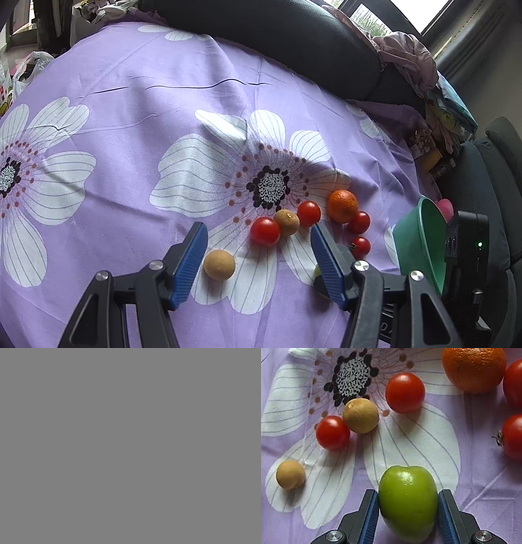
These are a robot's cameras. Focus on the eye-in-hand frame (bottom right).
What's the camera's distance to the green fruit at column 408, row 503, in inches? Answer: The camera is 4 in from the green fruit at column 408, row 503.
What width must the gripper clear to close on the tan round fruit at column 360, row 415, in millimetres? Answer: About 28 mm across.
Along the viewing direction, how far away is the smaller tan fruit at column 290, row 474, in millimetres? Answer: The camera is 155 mm from the smaller tan fruit at column 290, row 474.
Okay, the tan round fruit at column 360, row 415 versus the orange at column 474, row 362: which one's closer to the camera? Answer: It looks like the orange is nearer.
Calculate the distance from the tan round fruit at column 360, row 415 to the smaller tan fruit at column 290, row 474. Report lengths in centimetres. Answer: Approximately 8 cm.
